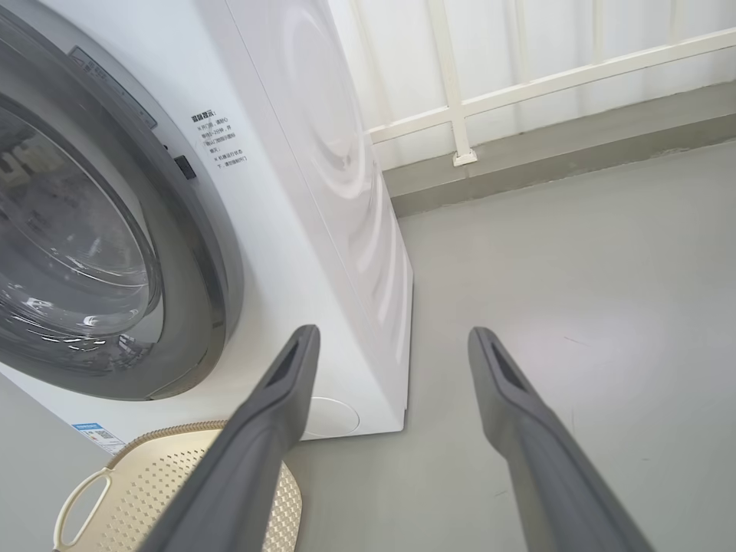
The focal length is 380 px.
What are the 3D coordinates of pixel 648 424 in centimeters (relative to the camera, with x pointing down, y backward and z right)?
(18.3, -43.9, 34.5)

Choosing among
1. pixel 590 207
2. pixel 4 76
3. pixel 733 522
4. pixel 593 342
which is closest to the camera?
pixel 4 76

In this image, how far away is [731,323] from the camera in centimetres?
50.0

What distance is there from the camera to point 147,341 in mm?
421

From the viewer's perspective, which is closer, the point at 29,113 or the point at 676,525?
the point at 29,113

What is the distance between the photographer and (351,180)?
507mm

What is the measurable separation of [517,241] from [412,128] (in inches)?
17.37

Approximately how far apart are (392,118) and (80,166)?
884 millimetres

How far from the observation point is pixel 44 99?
10.81 inches

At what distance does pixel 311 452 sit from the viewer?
0.57 metres

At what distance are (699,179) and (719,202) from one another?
105 millimetres

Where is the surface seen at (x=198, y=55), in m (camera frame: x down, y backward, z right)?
(-0.162, -0.273, -0.124)

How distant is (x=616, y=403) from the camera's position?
47.4 centimetres

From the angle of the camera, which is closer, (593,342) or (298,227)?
(298,227)

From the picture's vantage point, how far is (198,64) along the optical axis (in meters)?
0.28

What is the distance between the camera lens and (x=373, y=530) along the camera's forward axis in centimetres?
45.7

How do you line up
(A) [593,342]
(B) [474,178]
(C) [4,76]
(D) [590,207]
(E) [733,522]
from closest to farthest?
(C) [4,76] → (E) [733,522] → (A) [593,342] → (D) [590,207] → (B) [474,178]

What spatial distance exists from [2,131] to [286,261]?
270mm

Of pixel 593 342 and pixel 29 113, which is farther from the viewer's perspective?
pixel 593 342

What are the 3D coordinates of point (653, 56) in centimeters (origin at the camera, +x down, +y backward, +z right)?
(-55.3, -88.2, 71.7)

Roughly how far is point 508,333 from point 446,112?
0.65 metres

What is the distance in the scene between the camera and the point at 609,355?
0.53m

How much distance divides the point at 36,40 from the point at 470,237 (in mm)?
821
